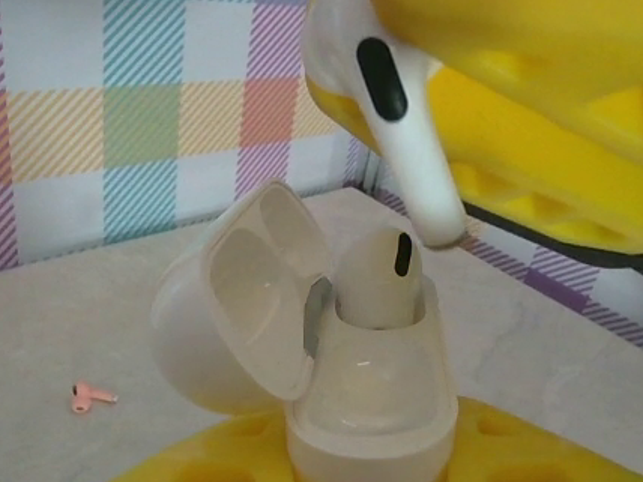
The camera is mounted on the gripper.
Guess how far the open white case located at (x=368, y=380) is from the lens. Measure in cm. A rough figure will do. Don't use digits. seven centimetres
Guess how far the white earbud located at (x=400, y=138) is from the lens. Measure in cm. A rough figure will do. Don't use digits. six centimetres
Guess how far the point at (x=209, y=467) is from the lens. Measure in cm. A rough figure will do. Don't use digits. seven centimetres
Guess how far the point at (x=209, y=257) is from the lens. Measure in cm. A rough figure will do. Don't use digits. seven centimetres
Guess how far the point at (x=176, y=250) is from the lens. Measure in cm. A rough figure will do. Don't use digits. sixty-six centimetres
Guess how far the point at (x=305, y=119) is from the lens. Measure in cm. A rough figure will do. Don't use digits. eighty-one centimetres
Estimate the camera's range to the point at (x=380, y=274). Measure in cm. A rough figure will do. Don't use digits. nine centimetres
